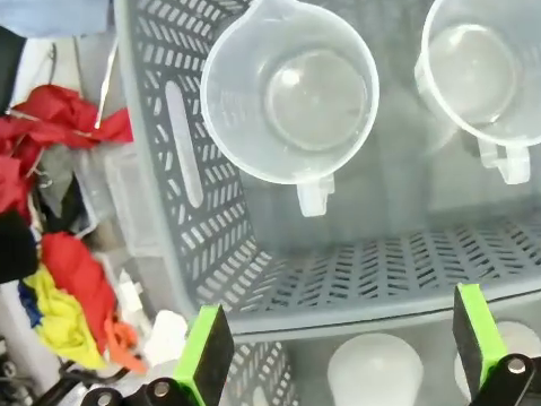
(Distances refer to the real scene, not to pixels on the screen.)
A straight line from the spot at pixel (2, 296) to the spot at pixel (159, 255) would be 4 ft long.
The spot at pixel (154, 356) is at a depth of 5 ft.
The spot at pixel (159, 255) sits 5 ft from the camera.
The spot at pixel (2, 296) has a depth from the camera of 6 ft.
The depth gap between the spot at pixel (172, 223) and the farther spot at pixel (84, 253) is 3 ft.
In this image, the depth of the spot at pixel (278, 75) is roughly 1 ft.
